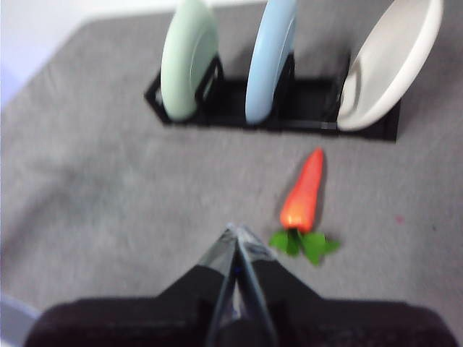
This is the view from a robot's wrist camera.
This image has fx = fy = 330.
### Please say if the carrot is on the left or right of the tool.
Right.

### How far from the camera would you say the carrot is?
Approximately 404 mm.

